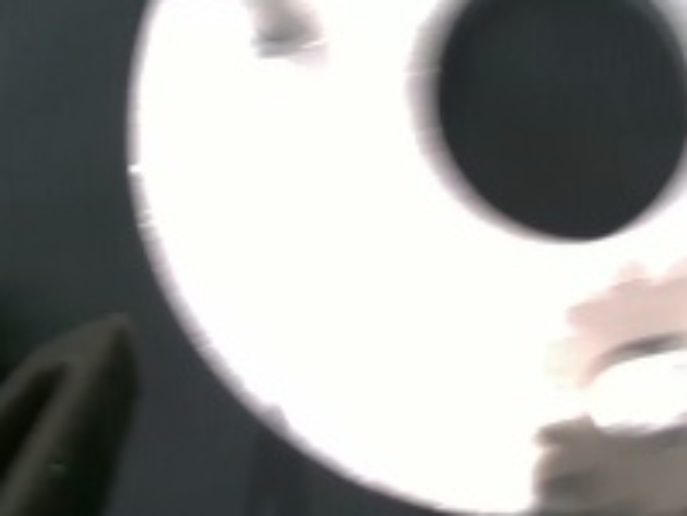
**Question:** distance from the surface at [592, 503] to the surface at [262, 15]? In millimetres, please.
**Answer:** 93 mm

**Question:** Which is farther out, the surface at [592, 503] or the surface at [152, 369]?
**Answer:** The surface at [152, 369]

**Question:** How far away does the surface at [36, 129] sit from the point where this was shot? In millimetres, please.
**Answer:** 205 mm

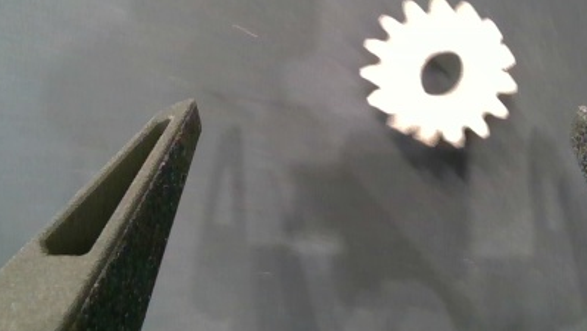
**Question:** distance from the surface at [274, 40] to the surface at [230, 33]? In millimetres, please.
**Answer:** 15 mm

**Question:** Which is farther out, the surface at [478, 47] or the surface at [230, 33]?
**Answer:** The surface at [230, 33]

**Question:** How far away does the surface at [161, 46] sit from the point where this was shot? In millimetres, please.
**Answer:** 166 mm

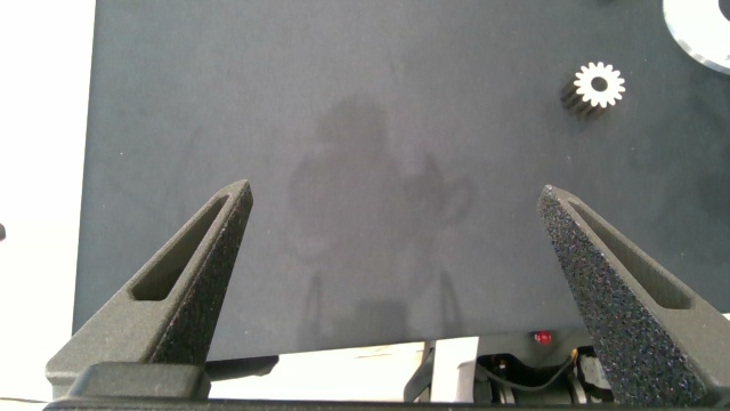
**Question:** distance from the surface at [302, 238] to the surface at [114, 250]? In millimetres, please.
**Answer:** 168 mm

**Question:** Which is farther out, the surface at [228, 306] or the surface at [303, 34]?
**Answer:** The surface at [303, 34]

**Question:** How far away does the surface at [302, 238] sit from the point where this was shot? In millimetres, please.
**Answer:** 324 mm

